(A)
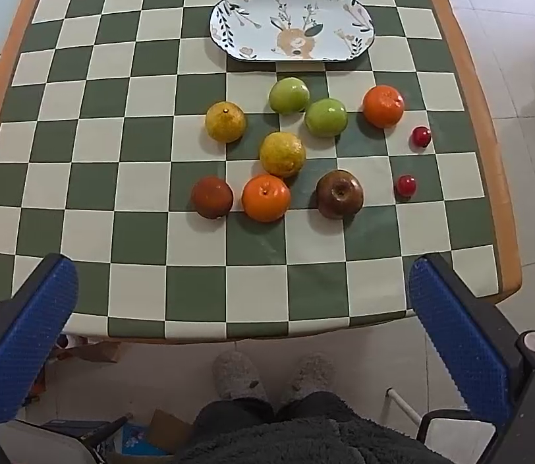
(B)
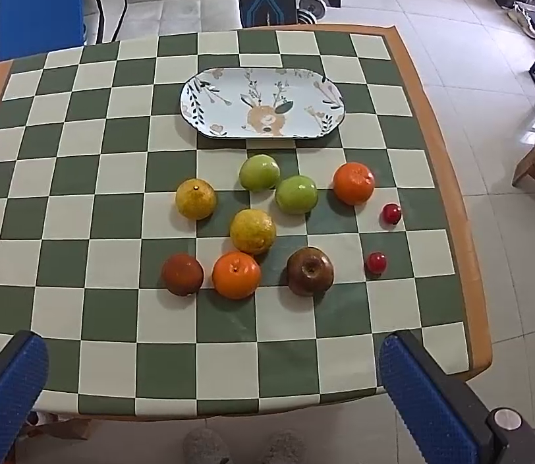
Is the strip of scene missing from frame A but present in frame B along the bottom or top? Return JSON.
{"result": "top"}
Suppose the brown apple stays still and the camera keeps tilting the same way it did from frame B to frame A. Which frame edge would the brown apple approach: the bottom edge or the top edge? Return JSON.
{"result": "the top edge"}
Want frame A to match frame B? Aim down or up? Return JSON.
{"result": "up"}
